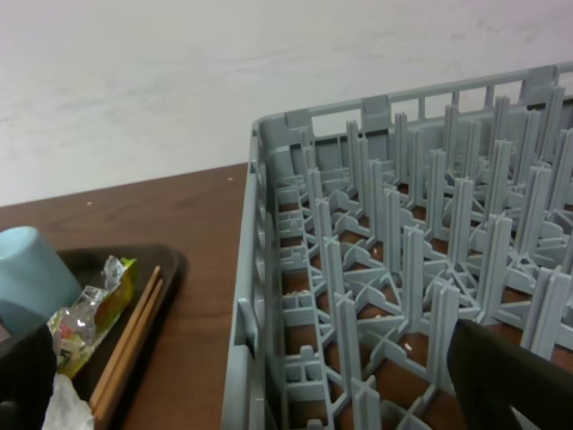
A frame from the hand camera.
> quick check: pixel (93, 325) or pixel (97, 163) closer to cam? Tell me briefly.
pixel (93, 325)
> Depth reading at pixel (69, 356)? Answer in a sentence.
Its depth is about 11.6 in.
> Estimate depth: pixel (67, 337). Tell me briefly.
11.8 in or so.
